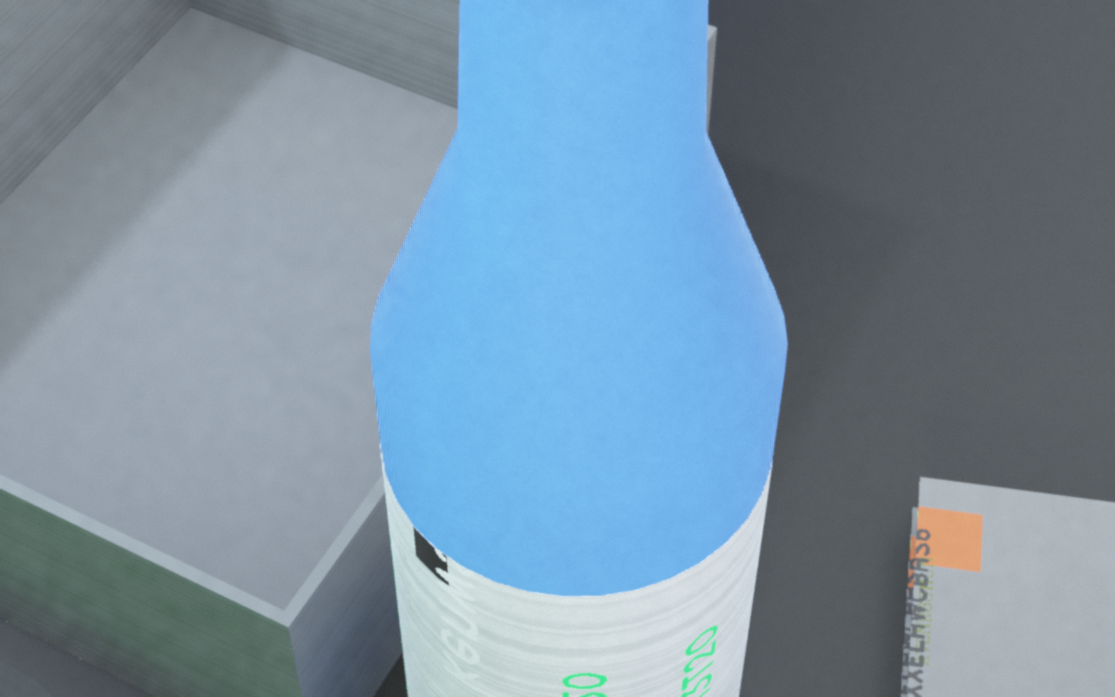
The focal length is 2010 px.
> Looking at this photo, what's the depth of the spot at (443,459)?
275 mm
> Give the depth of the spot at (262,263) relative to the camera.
478 mm
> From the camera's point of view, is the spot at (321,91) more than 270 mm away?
yep
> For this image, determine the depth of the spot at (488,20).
231 mm
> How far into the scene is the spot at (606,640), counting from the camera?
299 mm
